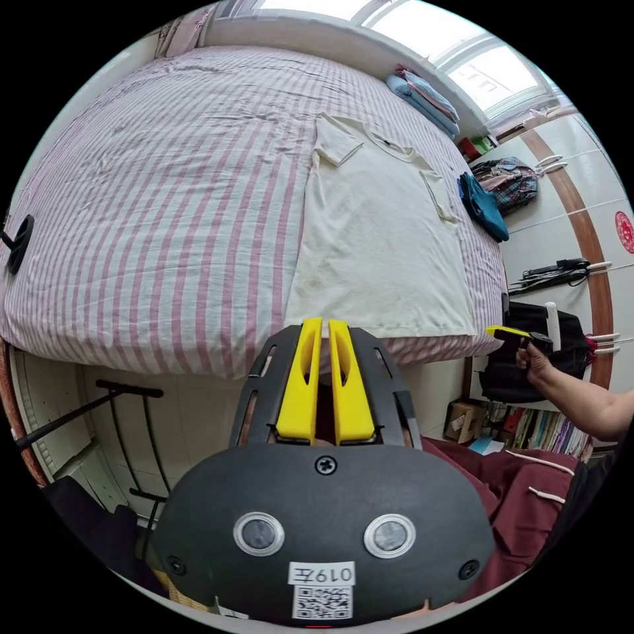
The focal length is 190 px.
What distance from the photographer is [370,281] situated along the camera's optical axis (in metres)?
0.32

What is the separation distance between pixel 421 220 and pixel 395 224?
0.12 metres

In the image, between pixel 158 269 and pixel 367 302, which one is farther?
pixel 367 302

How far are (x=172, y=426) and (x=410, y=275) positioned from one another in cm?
110.0

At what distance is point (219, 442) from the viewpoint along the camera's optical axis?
27.39 inches

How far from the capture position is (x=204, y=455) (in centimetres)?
65.6

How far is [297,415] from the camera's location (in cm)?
6.6

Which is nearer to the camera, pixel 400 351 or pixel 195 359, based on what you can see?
pixel 195 359

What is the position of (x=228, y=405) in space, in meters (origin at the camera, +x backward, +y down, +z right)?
(-0.735, 0.385, -0.411)

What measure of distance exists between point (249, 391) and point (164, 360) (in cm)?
24.0

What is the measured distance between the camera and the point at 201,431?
0.67 m

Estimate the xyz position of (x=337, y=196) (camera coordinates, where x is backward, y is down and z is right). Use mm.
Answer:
(-306, -235, 36)

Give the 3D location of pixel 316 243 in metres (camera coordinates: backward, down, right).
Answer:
(-0.283, -0.124, -0.005)

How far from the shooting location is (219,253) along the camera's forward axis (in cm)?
23.7

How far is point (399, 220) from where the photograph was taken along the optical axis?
0.37 metres

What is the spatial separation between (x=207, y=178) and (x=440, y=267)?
1.827 ft

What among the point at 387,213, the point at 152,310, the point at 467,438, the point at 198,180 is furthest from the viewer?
the point at 467,438

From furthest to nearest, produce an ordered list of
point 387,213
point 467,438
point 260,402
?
point 467,438 > point 387,213 > point 260,402

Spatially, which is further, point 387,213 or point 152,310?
point 387,213

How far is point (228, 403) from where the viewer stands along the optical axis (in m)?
0.73

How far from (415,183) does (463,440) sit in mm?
1841

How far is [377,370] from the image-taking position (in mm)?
84

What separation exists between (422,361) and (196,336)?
19.09 inches
